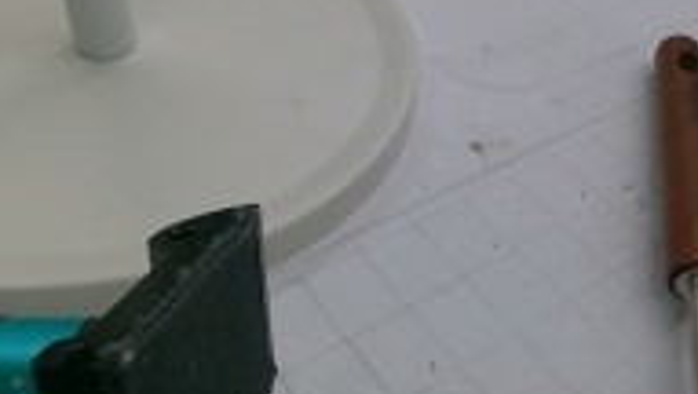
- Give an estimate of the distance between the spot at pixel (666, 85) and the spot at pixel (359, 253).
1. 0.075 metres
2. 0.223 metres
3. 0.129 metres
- 3
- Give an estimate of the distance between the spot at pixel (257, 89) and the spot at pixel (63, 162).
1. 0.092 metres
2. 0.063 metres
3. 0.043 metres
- 2
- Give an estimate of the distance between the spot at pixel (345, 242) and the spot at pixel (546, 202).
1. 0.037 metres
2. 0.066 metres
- 2
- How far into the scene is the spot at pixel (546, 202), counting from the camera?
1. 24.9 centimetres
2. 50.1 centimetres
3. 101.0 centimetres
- 1
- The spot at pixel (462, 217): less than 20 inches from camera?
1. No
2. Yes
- 2
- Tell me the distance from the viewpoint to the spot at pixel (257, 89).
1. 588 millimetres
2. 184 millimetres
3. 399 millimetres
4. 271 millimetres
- 4
